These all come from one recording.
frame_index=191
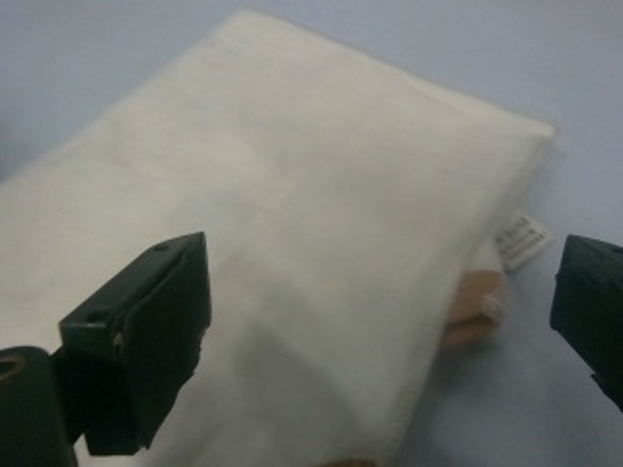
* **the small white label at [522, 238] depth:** 12.6 cm
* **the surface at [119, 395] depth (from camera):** 6.3 cm
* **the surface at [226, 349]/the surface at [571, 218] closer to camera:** the surface at [226, 349]
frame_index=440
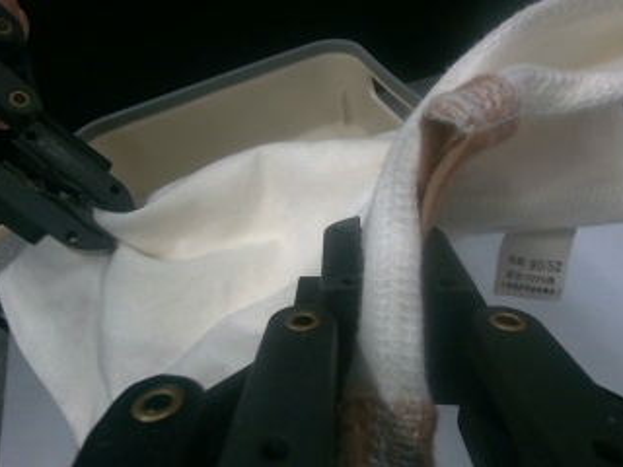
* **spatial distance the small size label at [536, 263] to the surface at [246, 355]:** 10.6 cm
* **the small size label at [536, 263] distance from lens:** 14.3 cm
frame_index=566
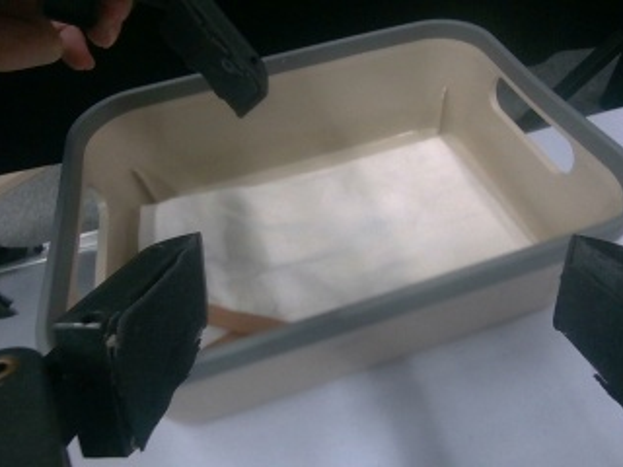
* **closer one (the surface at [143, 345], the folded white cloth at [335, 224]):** the surface at [143, 345]
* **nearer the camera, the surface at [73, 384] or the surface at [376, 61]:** the surface at [73, 384]
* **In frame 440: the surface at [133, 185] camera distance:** 40.9 cm
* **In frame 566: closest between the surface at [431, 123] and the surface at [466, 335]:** the surface at [466, 335]
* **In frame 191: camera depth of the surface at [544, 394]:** 10.4 cm
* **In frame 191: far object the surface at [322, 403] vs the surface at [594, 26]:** the surface at [594, 26]
